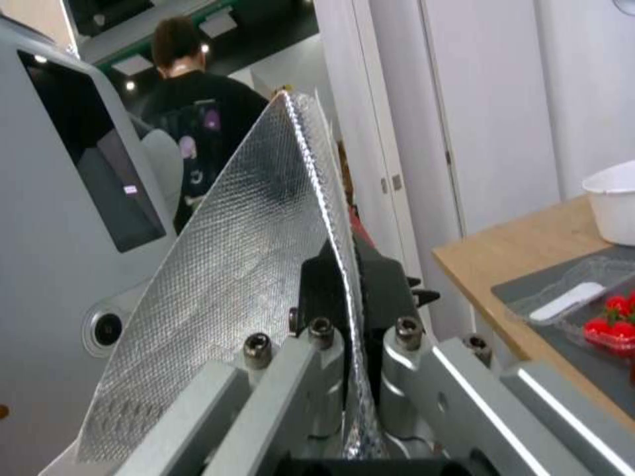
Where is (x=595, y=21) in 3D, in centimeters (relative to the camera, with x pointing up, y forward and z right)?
(51.6, 98.5, 86.2)

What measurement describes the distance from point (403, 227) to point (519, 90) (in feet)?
1.99

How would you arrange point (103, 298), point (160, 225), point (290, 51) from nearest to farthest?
1. point (103, 298)
2. point (160, 225)
3. point (290, 51)

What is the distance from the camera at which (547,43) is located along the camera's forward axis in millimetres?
1197

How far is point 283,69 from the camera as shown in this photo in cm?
469.0

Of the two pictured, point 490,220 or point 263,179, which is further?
point 490,220

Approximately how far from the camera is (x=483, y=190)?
1.27 m

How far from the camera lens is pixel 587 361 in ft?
1.31

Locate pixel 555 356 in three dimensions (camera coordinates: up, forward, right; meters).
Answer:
(-0.117, 0.431, 0.321)

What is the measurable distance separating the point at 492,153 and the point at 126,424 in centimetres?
137.8

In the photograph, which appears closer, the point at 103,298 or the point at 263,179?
the point at 263,179

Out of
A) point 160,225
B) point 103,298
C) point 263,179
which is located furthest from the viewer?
point 160,225

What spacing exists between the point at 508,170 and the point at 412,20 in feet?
1.90

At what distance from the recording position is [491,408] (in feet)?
0.22

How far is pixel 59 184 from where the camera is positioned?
0.26 meters

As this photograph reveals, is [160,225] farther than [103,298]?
Yes

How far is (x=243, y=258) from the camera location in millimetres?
168

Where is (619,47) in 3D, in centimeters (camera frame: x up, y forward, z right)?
(43.0, 92.9, 88.1)

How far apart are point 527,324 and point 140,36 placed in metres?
4.19

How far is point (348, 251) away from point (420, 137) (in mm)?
1243

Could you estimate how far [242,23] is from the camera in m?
4.55

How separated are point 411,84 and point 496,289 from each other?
792mm

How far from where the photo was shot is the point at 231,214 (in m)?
0.16
